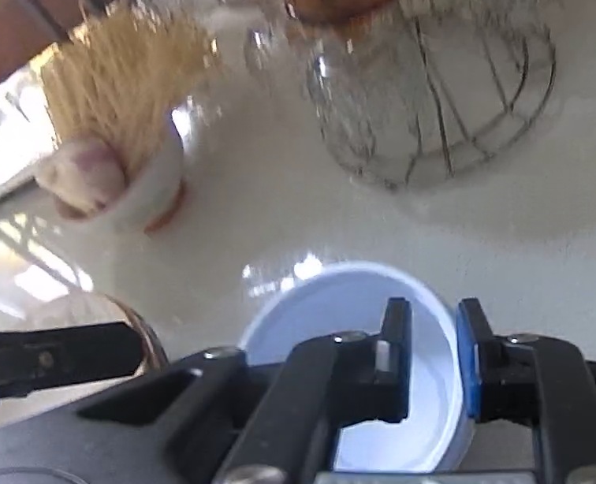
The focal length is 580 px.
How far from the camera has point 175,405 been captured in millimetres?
77

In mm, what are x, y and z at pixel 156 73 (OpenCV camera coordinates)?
(-102, -114, 390)

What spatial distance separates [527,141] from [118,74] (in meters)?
0.288

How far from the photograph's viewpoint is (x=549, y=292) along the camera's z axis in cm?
27.8

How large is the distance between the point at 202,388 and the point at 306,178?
329 mm

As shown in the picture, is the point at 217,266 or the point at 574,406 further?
the point at 217,266

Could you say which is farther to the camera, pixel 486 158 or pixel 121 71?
pixel 121 71

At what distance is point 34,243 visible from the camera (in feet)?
1.813

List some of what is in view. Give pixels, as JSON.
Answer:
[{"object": "bowl", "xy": [437, 396]}]

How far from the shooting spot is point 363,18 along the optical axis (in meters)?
0.253

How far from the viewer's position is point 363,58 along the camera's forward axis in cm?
29.4

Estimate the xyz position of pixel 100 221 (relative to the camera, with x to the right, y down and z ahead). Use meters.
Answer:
(-0.142, -0.012, 0.402)

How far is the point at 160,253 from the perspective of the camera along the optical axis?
17.49 inches

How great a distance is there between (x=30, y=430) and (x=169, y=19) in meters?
0.396

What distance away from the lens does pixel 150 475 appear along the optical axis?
0.061 meters

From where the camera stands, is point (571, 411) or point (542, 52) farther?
point (542, 52)

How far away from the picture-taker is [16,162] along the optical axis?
622 millimetres

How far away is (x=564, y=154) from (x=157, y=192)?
271 mm
